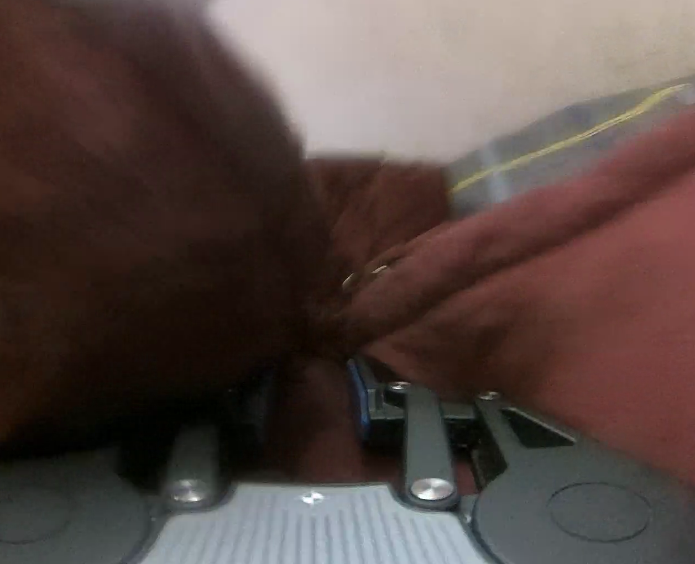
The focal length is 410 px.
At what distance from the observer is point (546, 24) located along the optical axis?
326 mm

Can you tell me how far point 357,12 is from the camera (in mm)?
371

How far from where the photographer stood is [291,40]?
0.41 m

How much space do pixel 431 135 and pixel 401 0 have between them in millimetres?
164

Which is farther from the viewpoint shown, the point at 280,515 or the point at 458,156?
the point at 458,156

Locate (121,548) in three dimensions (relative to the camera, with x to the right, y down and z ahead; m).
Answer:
(-0.028, 0.035, 0.038)

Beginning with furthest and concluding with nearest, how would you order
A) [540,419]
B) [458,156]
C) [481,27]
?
[458,156], [481,27], [540,419]

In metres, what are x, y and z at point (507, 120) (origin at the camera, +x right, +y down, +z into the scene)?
(0.190, -0.183, 0.416)

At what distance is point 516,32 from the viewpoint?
343mm

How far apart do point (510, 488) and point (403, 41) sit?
442mm

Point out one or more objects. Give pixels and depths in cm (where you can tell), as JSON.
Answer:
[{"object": "jacket", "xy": [565, 278]}, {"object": "metal snap", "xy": [366, 275]}, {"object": "bed", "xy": [592, 134], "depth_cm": 32.1}]

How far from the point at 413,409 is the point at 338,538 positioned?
1.67 inches

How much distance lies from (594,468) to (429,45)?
1.426ft

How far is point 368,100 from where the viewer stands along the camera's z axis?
0.44m

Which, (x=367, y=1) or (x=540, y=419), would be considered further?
(x=367, y=1)

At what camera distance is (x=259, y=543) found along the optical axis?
0.05m

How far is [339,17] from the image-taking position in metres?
0.38

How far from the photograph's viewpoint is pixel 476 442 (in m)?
0.08
